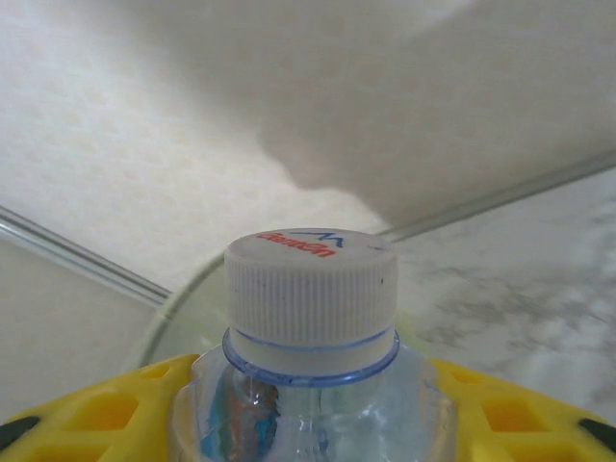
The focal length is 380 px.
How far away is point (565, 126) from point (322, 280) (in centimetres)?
52.8

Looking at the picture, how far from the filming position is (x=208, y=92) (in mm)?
458

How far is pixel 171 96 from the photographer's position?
465mm

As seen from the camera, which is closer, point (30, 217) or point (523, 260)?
point (523, 260)

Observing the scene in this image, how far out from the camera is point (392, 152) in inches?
20.43

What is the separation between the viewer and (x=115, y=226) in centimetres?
70.7

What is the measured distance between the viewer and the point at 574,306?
418 mm

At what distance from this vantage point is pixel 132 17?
38.9cm

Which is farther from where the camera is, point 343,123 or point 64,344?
point 64,344

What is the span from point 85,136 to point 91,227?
0.822 ft

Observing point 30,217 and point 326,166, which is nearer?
point 326,166

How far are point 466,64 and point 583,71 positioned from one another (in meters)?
0.129

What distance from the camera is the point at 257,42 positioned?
1.324 feet

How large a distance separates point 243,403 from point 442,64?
433mm

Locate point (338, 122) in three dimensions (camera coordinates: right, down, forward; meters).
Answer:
(0.039, -0.142, 0.483)

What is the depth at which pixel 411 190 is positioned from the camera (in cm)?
57.8

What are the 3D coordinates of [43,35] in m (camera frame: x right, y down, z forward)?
(-0.287, -0.217, 0.409)

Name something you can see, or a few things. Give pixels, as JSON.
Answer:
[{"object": "clear bottle", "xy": [310, 289]}]
